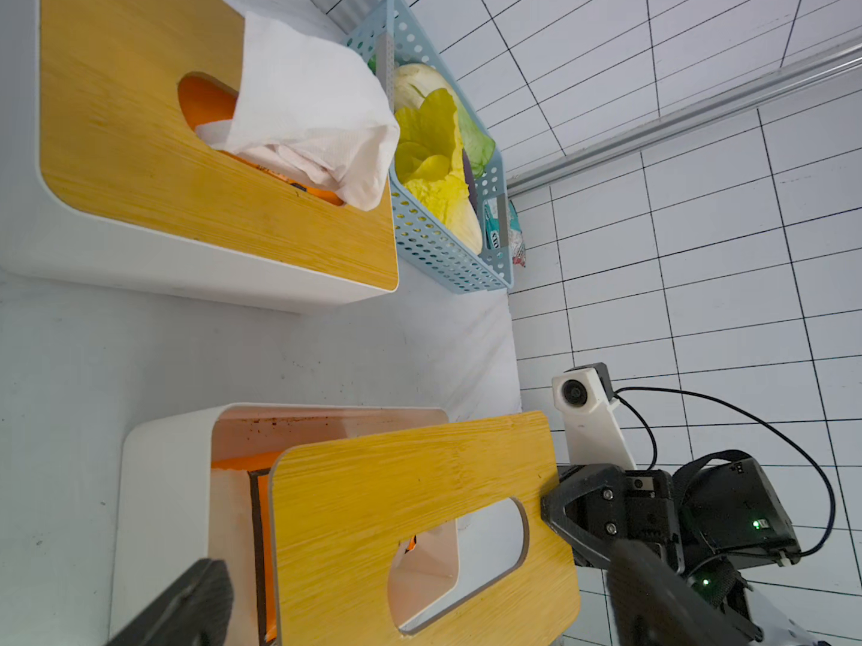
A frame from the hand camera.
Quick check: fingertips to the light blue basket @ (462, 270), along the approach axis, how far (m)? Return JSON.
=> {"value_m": 0.435}
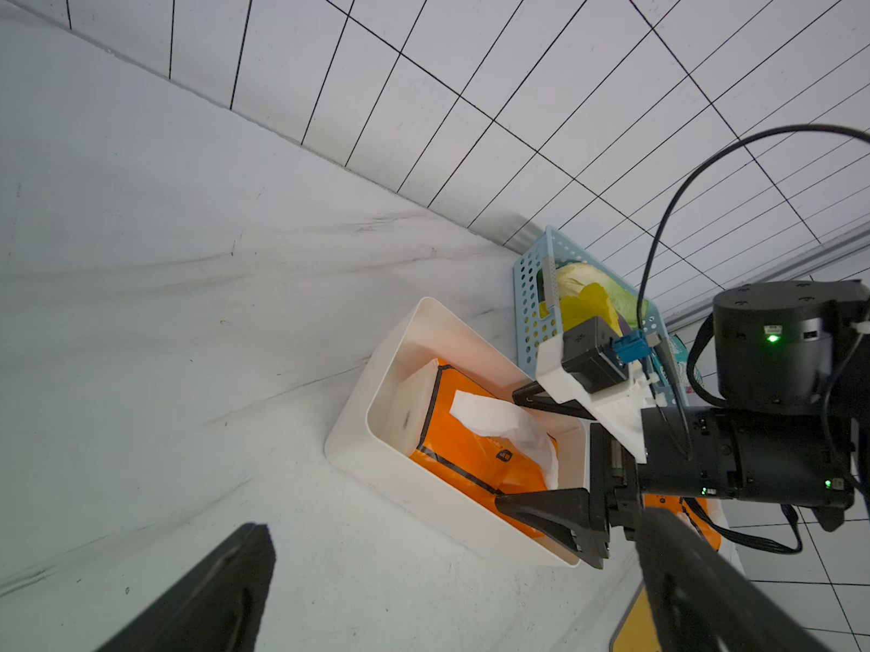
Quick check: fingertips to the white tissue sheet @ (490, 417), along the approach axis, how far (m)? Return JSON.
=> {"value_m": 0.167}
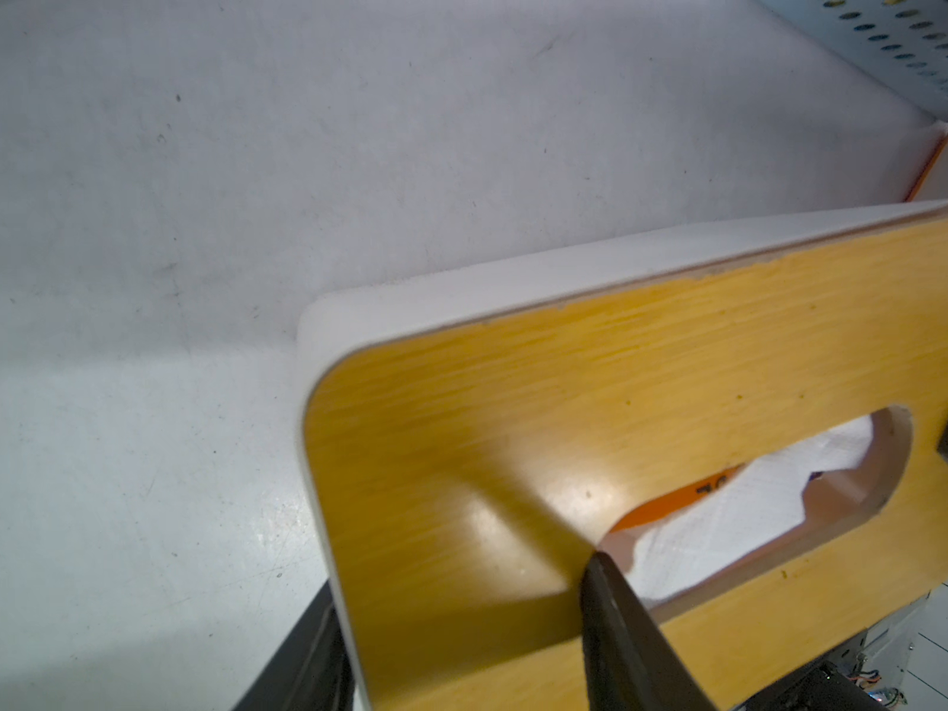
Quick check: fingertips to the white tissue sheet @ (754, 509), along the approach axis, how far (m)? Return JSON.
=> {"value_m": 0.014}
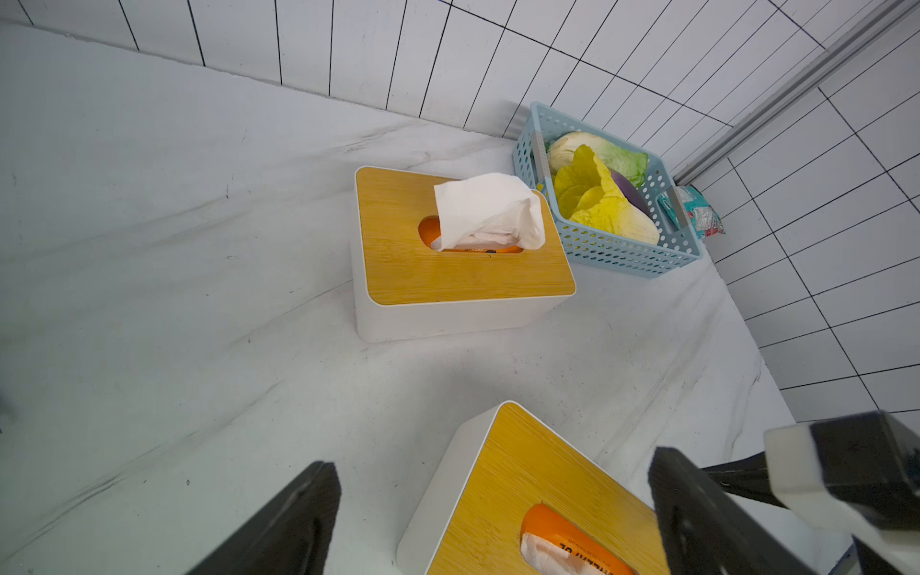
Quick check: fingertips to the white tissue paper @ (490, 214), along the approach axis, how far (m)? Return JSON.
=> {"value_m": 0.196}
